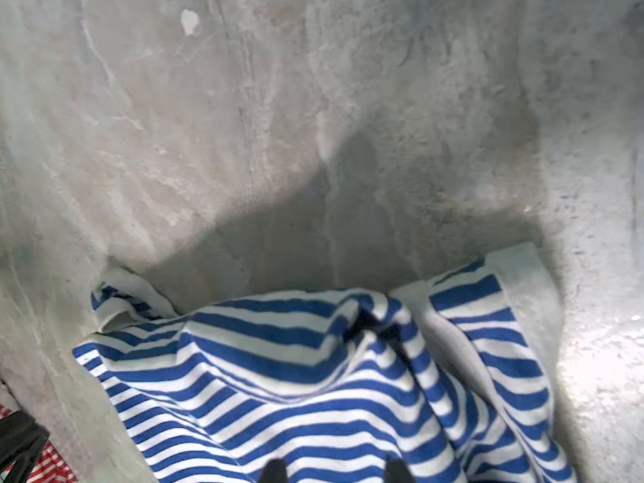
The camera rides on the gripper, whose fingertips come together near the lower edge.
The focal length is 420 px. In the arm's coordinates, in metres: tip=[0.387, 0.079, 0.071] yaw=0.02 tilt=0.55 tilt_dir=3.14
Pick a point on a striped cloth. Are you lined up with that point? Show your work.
Striped cloth: pixel (356, 407)
Spot straight below the gripper: (386, 388)
Gap right in the picture ≈ -0.013 m
Gap up in the picture ≈ -0.021 m
Picture right, in the arm's axes = (cos(yaw), sin(yaw)) = (cos(0.02), sin(0.02)) = (1.000, 0.020)
Picture up, in the arm's axes = (-sin(yaw), cos(yaw)) = (-0.020, 1.000)
Move = gap right × picture right + gap up × picture up = -0.013 × (1.000, 0.020) + (-0.021) × (-0.020, 1.000) = (-0.013, -0.021) m
New position = tip + move = (0.387, 0.079) + (-0.013, -0.021) = (0.374, 0.058) m
Length of the move = √((-0.013)² + (-0.021)²) = 0.025 m
Lined up (within 0.02 m)? 0.025 ≥ 0.02, so no
